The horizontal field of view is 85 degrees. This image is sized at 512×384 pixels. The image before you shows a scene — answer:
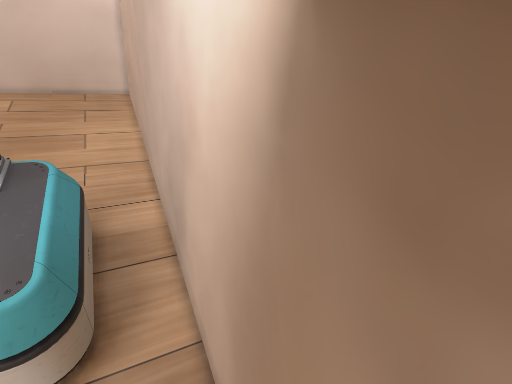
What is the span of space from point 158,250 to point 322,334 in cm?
75.6

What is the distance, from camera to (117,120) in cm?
150.6

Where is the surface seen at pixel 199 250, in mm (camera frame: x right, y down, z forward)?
(-116, 120, 577)

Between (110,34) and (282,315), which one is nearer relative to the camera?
(282,315)

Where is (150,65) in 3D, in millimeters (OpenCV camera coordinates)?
(-312, -374, 830)

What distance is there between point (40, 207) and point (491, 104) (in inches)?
28.59

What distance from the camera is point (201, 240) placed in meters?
0.55

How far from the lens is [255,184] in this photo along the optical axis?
29.1 centimetres

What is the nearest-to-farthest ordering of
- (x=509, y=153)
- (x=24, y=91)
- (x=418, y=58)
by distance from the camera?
1. (x=509, y=153)
2. (x=418, y=58)
3. (x=24, y=91)

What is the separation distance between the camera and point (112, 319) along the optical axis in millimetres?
695

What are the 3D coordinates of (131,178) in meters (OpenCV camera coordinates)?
(-0.505, -0.055, 1.139)

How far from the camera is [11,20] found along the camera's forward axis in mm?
1384

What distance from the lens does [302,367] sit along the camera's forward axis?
255mm

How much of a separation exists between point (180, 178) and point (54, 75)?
148.2cm

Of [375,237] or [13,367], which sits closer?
[375,237]

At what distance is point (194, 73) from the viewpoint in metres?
0.43

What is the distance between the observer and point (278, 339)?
0.962 feet

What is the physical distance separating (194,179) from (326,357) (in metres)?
0.39

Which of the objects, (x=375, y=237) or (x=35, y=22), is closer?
(x=375, y=237)

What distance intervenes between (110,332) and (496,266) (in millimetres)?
777

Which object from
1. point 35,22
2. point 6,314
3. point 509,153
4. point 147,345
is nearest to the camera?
point 509,153

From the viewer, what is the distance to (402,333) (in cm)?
15.1

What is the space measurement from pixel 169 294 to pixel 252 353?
0.47m
